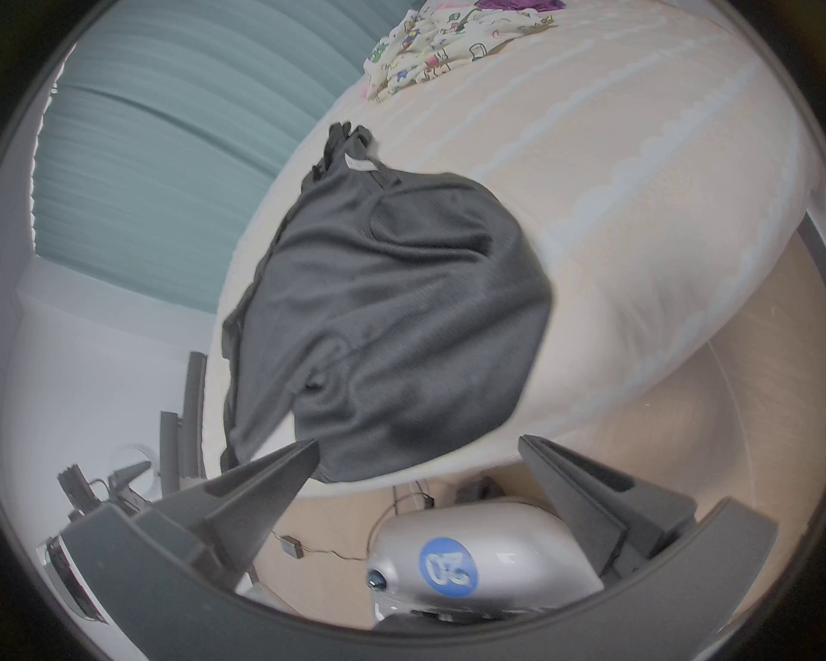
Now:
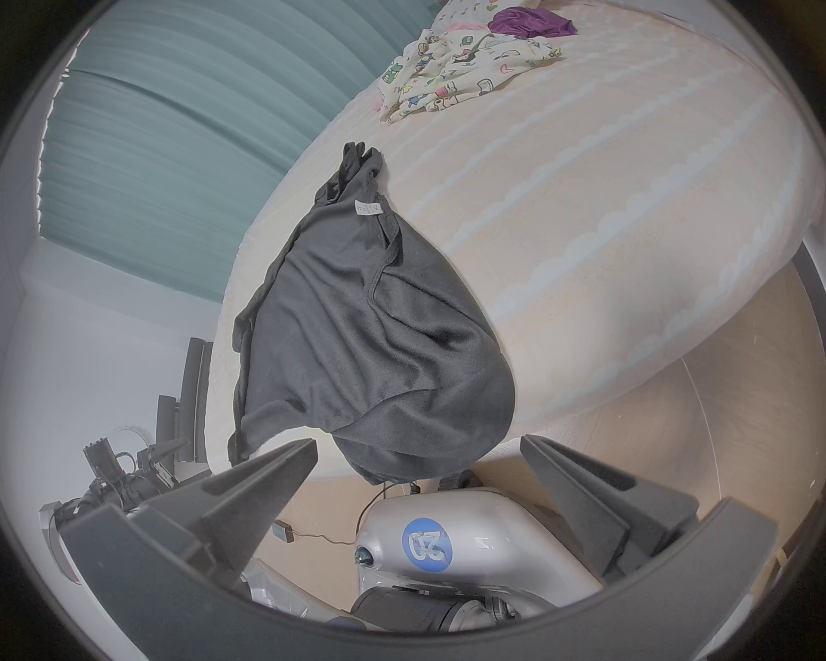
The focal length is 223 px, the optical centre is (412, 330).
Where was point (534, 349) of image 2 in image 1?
[599, 299]
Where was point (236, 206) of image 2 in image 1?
[228, 215]
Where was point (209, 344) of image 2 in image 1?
[206, 356]
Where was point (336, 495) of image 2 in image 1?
[344, 506]
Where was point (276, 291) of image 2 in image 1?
[264, 289]
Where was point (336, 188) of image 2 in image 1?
[322, 169]
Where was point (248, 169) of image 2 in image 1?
[238, 176]
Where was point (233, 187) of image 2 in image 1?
[224, 196]
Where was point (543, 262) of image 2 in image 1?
[584, 192]
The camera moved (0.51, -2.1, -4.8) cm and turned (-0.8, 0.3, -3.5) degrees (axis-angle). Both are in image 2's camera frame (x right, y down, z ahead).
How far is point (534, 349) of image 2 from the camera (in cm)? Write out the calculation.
Same point in image 1: (599, 299)
Lens distortion: too large to triangulate
Estimated depth: about 12.5 cm
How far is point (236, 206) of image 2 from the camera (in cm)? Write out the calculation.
Same point in image 1: (228, 215)
Lens distortion: too large to triangulate
Estimated depth: about 132.7 cm
